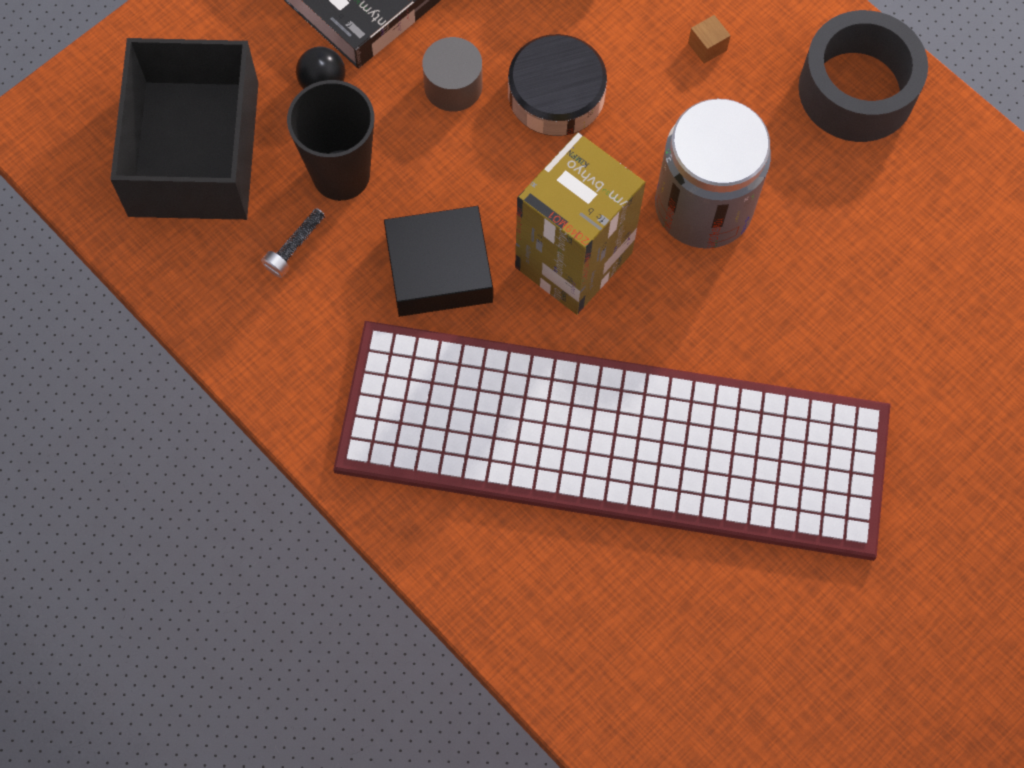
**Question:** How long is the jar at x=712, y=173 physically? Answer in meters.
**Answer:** 0.13

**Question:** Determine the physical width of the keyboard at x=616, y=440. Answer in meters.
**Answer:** 0.13

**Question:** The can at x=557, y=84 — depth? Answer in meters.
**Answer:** 1.41

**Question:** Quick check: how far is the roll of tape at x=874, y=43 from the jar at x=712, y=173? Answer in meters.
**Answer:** 0.26

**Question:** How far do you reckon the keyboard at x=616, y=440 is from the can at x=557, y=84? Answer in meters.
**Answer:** 0.32

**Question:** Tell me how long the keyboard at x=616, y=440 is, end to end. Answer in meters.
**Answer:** 0.43

